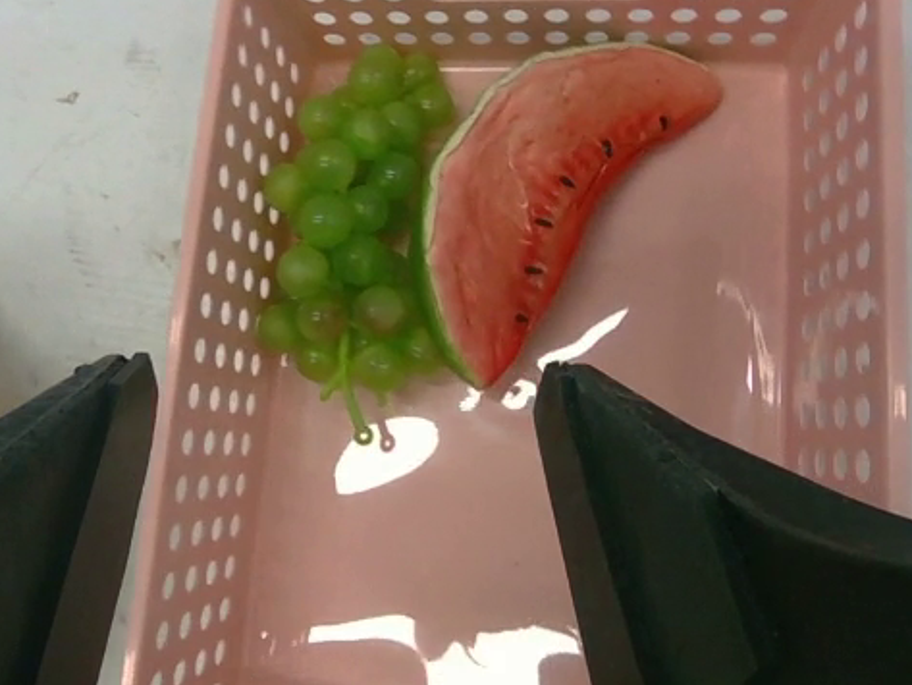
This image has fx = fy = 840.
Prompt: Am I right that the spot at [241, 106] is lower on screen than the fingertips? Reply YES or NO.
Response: NO

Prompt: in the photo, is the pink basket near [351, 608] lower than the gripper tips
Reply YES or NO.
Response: YES

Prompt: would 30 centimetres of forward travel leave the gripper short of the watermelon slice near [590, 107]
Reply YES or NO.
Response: NO

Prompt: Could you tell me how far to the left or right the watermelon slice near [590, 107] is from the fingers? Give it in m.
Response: right 0.086 metres

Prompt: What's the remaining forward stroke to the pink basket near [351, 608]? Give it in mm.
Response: around 23 millimetres

